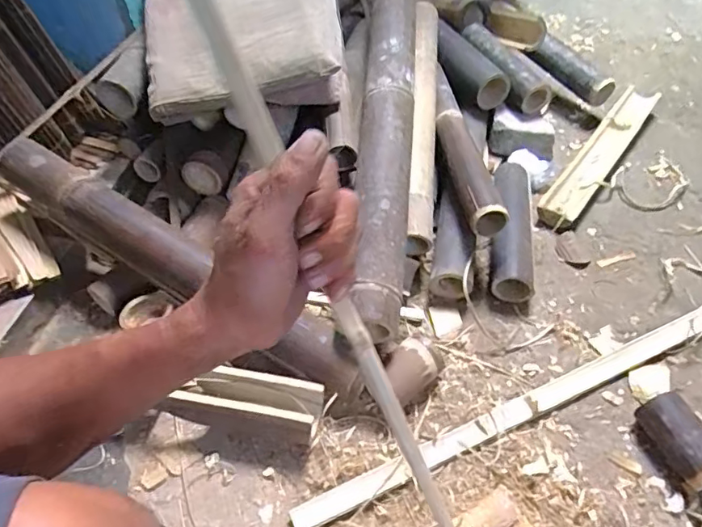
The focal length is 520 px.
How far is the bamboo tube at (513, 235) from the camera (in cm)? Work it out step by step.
Endpoints: (512, 162), (511, 303)
Physical size ≈ 23.4 cm
Size in pixels = √((512 - 511)² + (303 - 162)²) = 141 px
Depth = focal length × physical size / size in pixels = 520 × 23.4 / 141 = 86.3 cm
